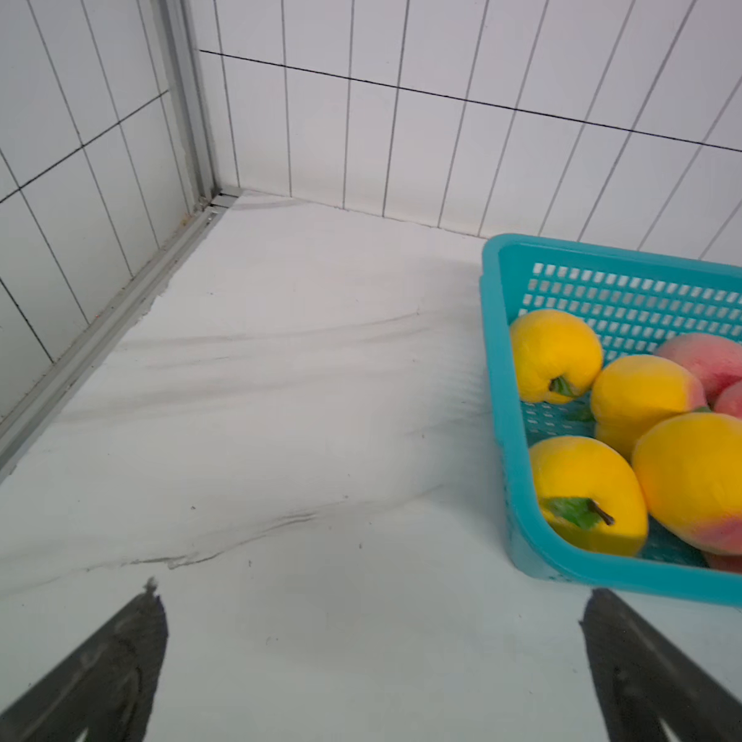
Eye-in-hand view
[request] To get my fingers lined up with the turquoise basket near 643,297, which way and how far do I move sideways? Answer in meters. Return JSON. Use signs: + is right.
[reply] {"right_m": 0.241}
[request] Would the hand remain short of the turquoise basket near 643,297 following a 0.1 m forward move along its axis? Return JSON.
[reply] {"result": true}
